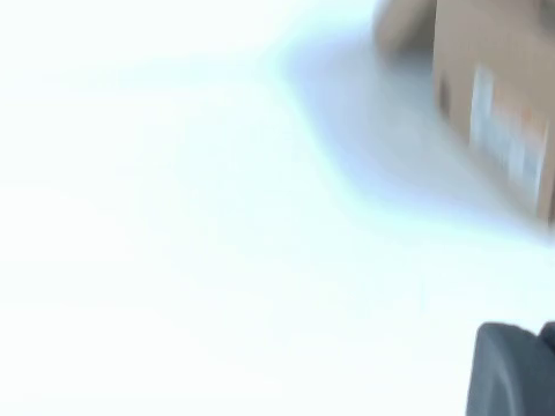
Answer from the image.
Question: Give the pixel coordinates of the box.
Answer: <505, 113>

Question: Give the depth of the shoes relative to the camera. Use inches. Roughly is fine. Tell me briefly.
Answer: I'd need a view that shows the shoes, and this one doesn't.

